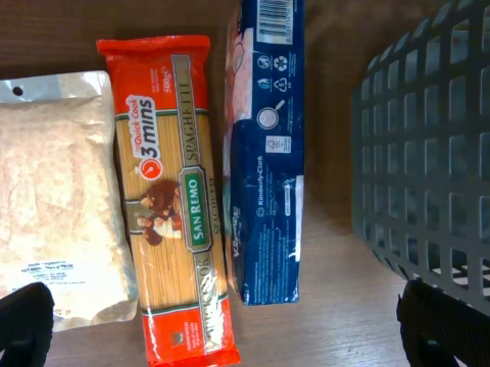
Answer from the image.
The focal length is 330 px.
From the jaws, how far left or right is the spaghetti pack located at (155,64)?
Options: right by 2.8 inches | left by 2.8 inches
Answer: left by 2.8 inches
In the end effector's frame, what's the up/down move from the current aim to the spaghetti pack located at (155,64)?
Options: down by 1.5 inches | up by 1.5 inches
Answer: up by 1.5 inches
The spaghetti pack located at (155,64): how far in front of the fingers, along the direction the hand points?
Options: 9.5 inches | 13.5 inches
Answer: 9.5 inches
